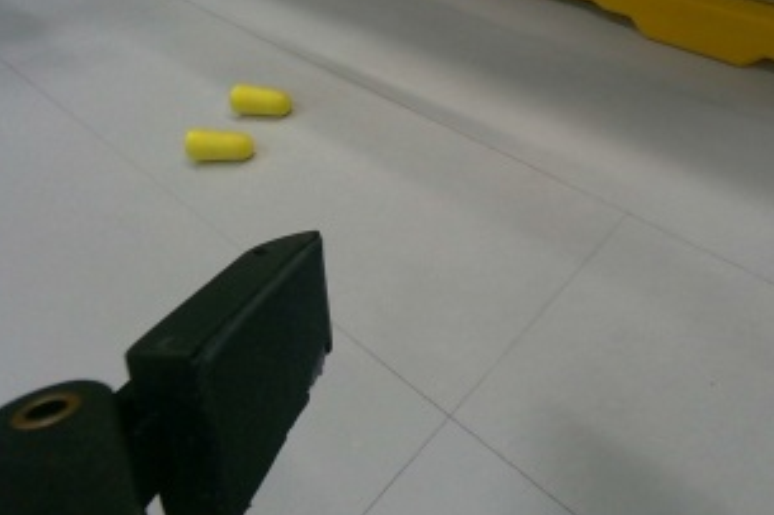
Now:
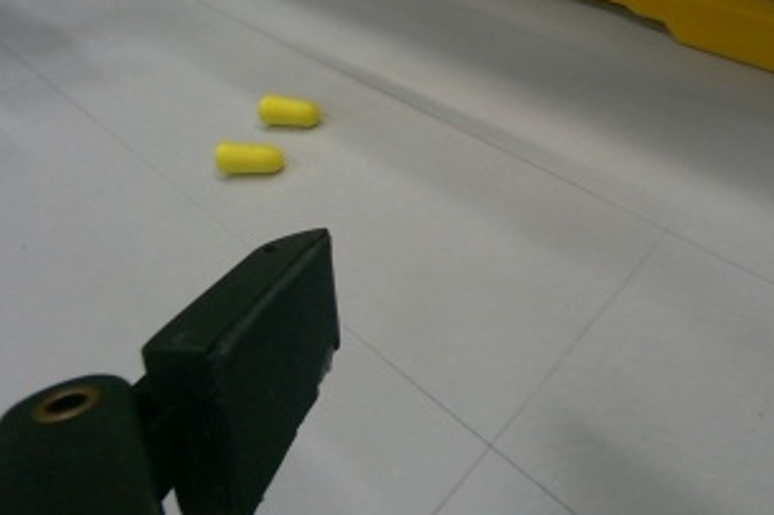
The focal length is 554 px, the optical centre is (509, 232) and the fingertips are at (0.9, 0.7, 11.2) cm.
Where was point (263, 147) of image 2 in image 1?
[234, 135]
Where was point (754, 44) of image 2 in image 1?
[717, 38]
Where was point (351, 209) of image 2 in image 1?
[324, 195]
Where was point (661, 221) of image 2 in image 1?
[629, 208]
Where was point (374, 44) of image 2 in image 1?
[347, 37]
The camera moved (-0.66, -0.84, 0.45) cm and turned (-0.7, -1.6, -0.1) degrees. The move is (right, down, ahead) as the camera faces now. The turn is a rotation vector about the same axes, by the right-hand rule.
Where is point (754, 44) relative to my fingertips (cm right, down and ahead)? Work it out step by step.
Match in image 1: (717, 38)
Lens distortion: small, but the parallax is too slight for a reliable depth
Depth by eye ≈ 24.0 cm
Right of the camera = (x - centre x) * depth / focal length = (754 - 509) * 24.0 / 554 = 10.6 cm
Down from the camera = (y - centre y) * depth / focal length = (44 - 232) * 24.0 / 554 = -8.1 cm
From the fingertips = (right, down, depth) - fingertips = (10.6, -8.1, 24.0) - (0.9, 0.7, 11.2) = (9.7, -8.8, 12.8) cm
Would the fingertips close on that exact spot? no
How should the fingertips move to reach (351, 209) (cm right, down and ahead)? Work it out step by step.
Match in image 1: (324, 195)
Lens distortion: small
Corrected for the turn = (324, 195) rotated by (0.7, 1.6, 0.1) degrees = (341, 188)
Shift in y = 188 - 209 = -21 px
Pixels from centre = 188 - 232 = -44 px
Depth = (focal length * move down - pixels from centre * move ahead) / shift = (554 * (-0.84) - (-44) * 0.45) / (-21) = (-465.36 - (-19.8)) / (-21) = -445.56 / (-21) = 21.2 cm
Right of the camera = (x - centre x) * depth / focal length = (351 - 509) * 21.2 / 554 = -6.0 cm
Down from the camera = (y - centre y) * depth / focal length = (209 - 232) * 21.2 / 554 = -0.9 cm
From the fingertips = (right, down, depth) - fingertips = (-6.0, -0.9, 21.2) - (0.9, 0.7, 11.2) = (-6.9, -1.6, 10.0) cm
Would the fingertips close on that exact spot? no
